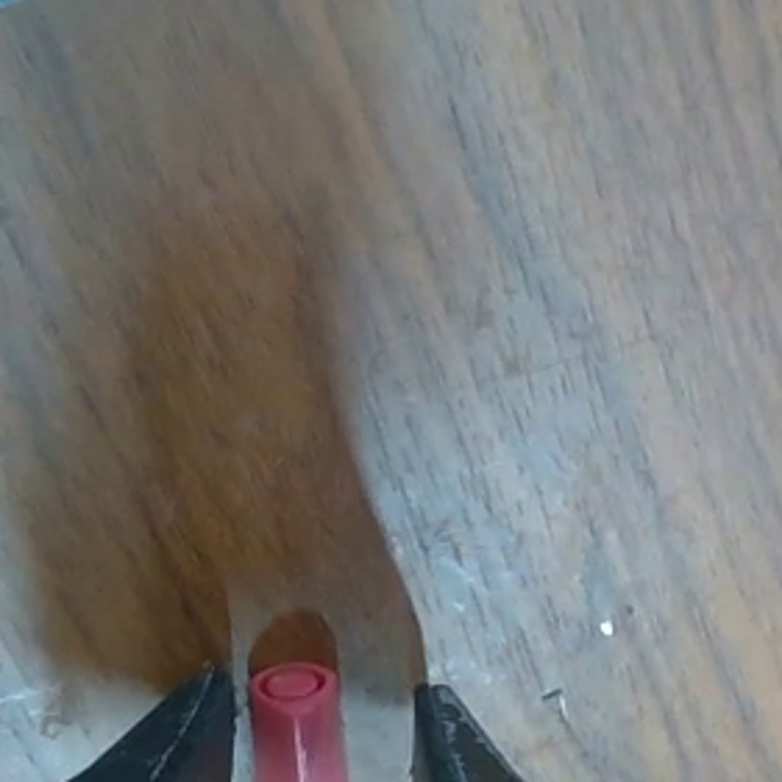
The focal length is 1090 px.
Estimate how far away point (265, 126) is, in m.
0.123
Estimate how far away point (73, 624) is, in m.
0.143
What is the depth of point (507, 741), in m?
0.162
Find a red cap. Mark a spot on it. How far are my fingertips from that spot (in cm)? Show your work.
Where the fingertips would meet: at (319, 706), depth ≈ 14.8 cm
Red cap: at (296, 719), depth ≈ 14.3 cm
Ahead = object depth - fingertip depth = 14.3 - 14.8 = -0.5 cm
Right of the fingertips ≈ -0.3 cm
Down from the fingertips ≈ 0.1 cm
Straight-line distance = √(ahead² + right² + down²) = √((-0.5)² + (-0.3)² + 0.1²) = 0.6 cm
